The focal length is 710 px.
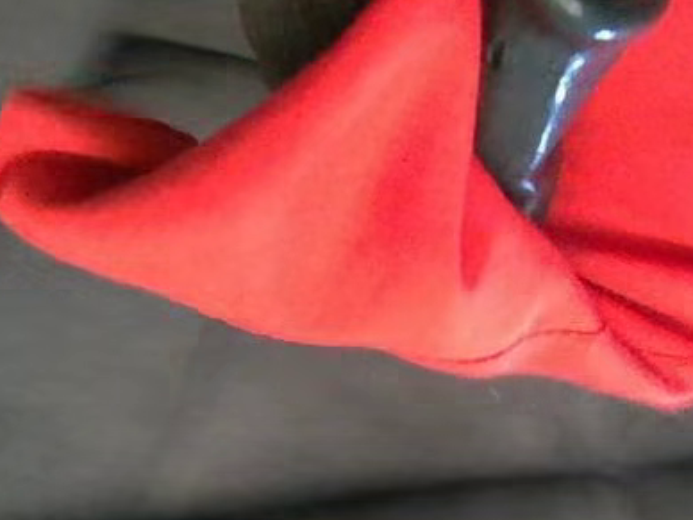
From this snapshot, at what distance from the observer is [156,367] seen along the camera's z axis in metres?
0.459

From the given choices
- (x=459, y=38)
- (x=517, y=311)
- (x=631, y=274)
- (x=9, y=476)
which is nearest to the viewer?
(x=459, y=38)

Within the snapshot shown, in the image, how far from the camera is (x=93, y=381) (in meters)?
0.442

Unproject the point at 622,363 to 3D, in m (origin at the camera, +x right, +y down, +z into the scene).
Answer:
(0.043, 0.016, 0.106)

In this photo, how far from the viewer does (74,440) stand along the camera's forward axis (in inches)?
17.14

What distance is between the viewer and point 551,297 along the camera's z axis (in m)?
0.092

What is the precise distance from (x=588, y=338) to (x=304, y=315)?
0.050 metres

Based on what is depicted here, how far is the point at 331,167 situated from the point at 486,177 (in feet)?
0.062

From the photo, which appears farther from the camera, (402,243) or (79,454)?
(79,454)

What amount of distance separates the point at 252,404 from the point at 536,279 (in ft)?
1.370

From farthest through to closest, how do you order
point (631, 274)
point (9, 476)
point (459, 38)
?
point (9, 476), point (631, 274), point (459, 38)

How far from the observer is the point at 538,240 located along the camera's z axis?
3.40 inches

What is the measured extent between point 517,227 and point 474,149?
14 millimetres

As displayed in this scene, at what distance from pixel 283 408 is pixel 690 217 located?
416 millimetres

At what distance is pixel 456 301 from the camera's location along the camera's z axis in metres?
0.074

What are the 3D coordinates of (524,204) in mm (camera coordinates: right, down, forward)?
(20, -6, 77)

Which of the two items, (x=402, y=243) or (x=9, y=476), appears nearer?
(x=402, y=243)

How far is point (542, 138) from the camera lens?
0.066 meters

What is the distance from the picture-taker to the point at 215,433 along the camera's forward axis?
47.3 centimetres

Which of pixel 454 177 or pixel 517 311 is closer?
pixel 454 177

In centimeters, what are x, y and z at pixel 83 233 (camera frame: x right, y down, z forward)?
(-2.4, -0.2, 6.7)

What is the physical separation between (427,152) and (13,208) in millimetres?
41

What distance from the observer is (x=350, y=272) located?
0.068 meters
